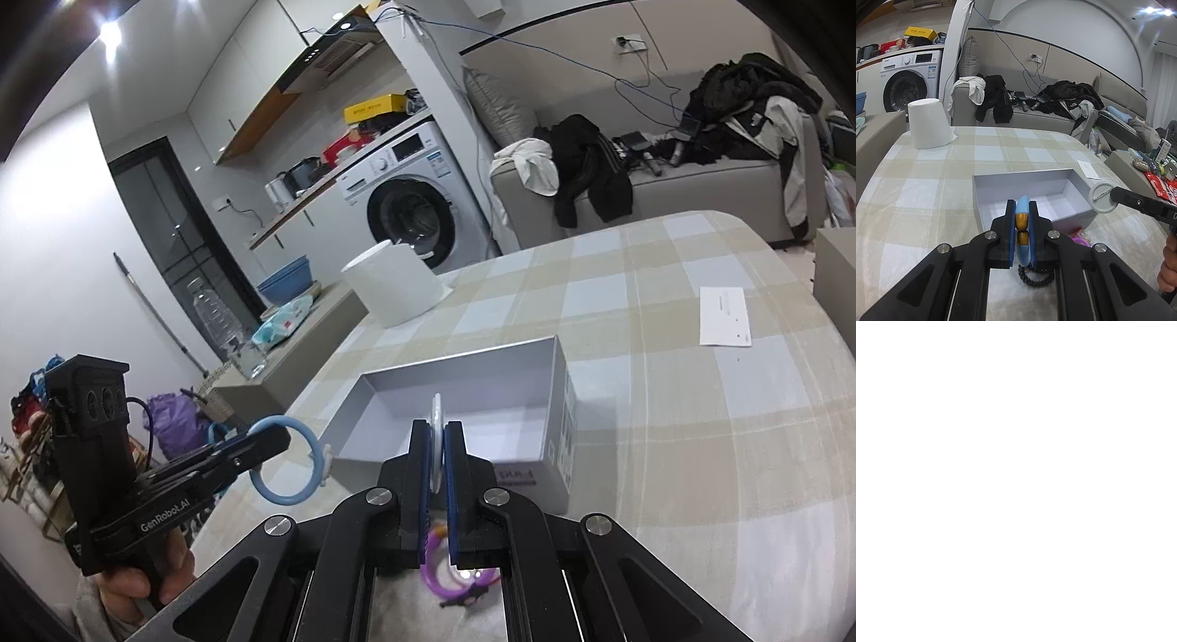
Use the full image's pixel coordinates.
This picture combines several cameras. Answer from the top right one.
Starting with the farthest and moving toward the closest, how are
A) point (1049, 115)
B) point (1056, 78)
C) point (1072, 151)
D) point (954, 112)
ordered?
point (1056, 78), point (1049, 115), point (954, 112), point (1072, 151)

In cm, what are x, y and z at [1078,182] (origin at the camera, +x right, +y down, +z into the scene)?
(11.3, 3.9, 26.0)

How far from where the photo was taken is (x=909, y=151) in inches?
13.08

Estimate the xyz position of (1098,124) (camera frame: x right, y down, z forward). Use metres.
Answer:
(1.200, -0.541, 1.971)

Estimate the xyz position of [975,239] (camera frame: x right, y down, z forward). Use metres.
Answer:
(-0.023, 0.043, 0.074)

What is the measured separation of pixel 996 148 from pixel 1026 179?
0.652 ft

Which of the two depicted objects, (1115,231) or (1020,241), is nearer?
(1020,241)

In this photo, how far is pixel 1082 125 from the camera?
53.46 inches

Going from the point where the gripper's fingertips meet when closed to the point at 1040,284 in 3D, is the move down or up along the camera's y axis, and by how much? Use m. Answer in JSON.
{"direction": "down", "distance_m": 0.108}

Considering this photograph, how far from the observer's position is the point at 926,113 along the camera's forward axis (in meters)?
0.32

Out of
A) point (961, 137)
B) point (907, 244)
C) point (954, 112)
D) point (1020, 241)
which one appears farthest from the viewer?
point (954, 112)

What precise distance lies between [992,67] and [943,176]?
158.7 centimetres

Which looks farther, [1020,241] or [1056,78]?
[1056,78]

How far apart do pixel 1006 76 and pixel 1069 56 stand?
0.96 m

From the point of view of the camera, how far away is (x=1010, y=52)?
4.814 feet

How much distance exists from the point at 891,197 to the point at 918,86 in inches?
45.22

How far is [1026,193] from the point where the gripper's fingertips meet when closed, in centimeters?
14.3

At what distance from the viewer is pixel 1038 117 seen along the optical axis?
4.025 ft

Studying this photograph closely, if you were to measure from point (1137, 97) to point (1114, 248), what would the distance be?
328.8 cm

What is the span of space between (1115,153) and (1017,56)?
1647mm

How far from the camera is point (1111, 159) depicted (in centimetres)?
47.5

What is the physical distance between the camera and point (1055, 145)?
0.52 m

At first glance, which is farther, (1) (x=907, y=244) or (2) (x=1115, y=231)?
(2) (x=1115, y=231)

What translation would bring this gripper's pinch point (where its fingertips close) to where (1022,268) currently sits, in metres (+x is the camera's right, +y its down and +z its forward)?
(0.003, 0.092, 0.026)

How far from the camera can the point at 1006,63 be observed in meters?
1.52

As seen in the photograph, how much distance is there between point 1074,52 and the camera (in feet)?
5.26

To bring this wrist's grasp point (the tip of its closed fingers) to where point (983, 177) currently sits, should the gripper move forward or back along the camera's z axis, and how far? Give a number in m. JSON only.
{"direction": "forward", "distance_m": 0.094}
